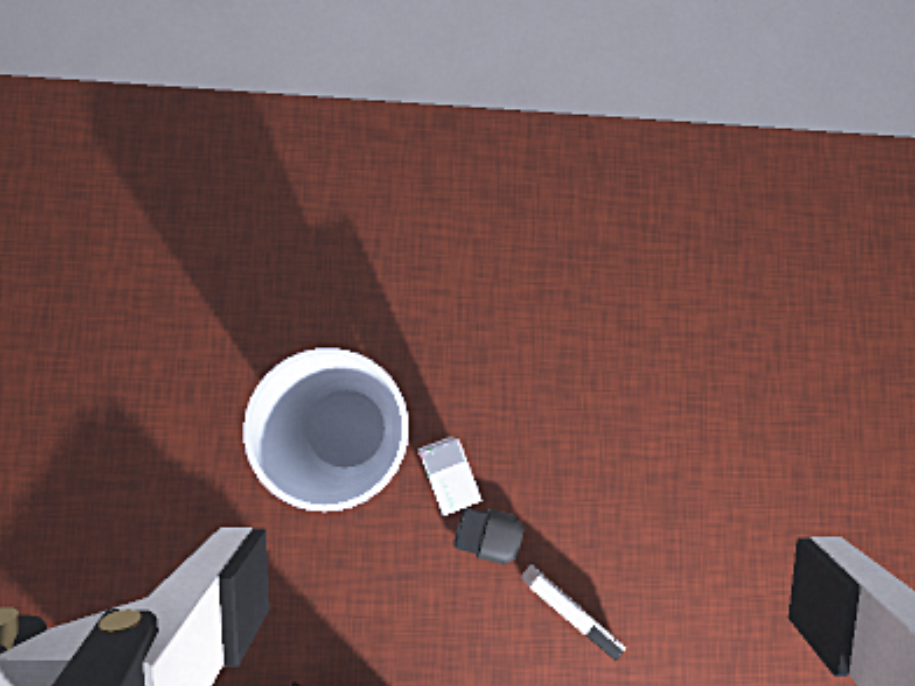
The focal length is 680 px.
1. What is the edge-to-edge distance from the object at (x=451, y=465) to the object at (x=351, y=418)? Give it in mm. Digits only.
10
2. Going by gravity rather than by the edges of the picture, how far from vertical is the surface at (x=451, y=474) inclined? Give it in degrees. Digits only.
90
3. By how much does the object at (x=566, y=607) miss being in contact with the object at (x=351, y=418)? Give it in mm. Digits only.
106
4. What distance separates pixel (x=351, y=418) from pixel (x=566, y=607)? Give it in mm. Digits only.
162
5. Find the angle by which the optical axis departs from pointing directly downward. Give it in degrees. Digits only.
8
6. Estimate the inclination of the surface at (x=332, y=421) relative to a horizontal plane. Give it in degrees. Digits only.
0
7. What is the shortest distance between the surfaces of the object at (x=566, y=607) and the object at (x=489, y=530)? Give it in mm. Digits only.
11
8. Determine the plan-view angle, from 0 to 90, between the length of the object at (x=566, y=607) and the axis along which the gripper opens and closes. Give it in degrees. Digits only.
40
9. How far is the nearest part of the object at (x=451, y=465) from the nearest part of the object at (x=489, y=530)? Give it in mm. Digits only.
9
